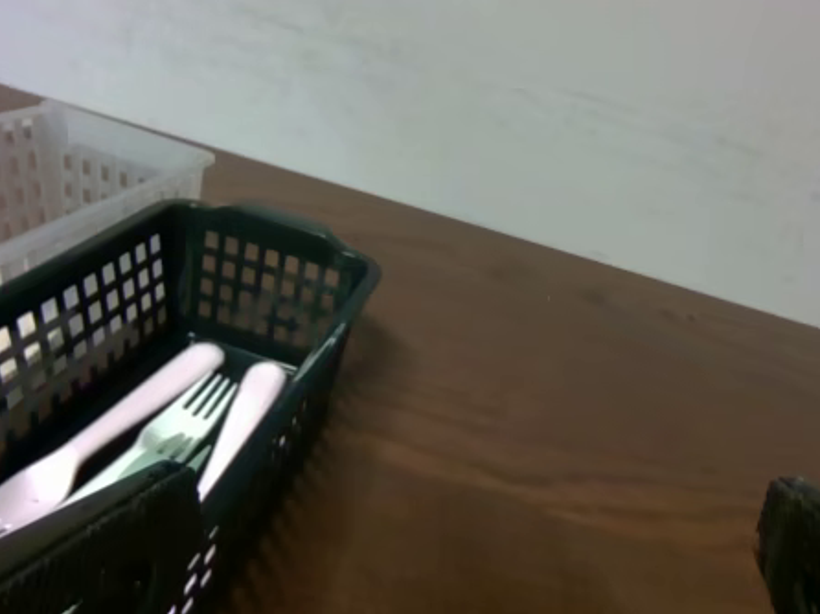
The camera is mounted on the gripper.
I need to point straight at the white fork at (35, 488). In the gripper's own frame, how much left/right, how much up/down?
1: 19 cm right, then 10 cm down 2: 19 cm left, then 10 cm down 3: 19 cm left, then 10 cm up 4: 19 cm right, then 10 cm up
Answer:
2
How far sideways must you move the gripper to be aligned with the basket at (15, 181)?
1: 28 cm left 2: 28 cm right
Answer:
1
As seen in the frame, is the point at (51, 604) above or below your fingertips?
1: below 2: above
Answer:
1
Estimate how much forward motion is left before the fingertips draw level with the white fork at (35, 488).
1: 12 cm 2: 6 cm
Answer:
1
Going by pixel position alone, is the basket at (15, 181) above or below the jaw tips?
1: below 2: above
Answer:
2
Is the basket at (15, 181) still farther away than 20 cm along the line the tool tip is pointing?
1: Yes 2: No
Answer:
1
